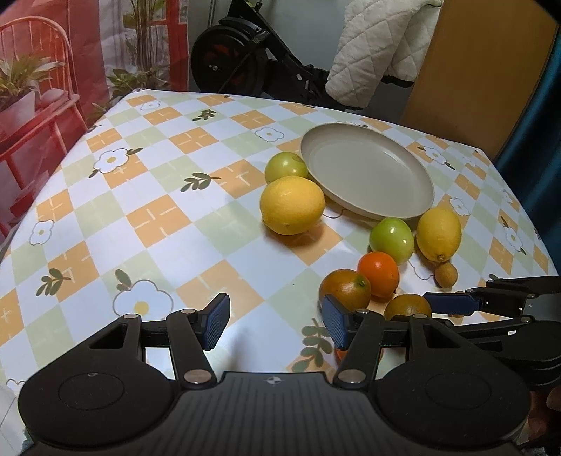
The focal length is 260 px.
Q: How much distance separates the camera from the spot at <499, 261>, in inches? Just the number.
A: 11.3
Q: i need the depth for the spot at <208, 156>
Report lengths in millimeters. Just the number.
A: 333
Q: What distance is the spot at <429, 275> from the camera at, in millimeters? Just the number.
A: 260
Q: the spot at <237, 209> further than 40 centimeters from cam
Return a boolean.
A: False
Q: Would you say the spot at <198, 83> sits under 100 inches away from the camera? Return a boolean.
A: True
